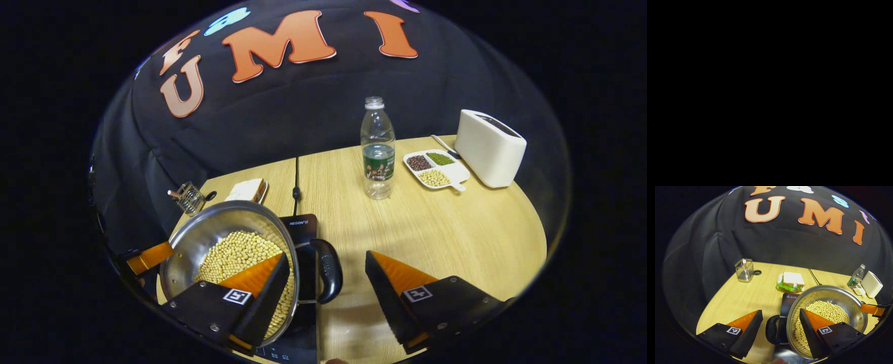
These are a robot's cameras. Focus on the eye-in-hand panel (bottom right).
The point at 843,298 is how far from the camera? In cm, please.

The depth is 17.7 centimetres.

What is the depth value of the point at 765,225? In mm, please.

371 millimetres or so.

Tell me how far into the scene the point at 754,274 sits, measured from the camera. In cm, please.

That's 42.0 centimetres.

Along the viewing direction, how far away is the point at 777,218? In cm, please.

Estimated at 32.3 centimetres.

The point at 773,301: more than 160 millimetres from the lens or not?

Yes.

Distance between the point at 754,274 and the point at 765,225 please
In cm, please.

Straight line: 33.3 centimetres.

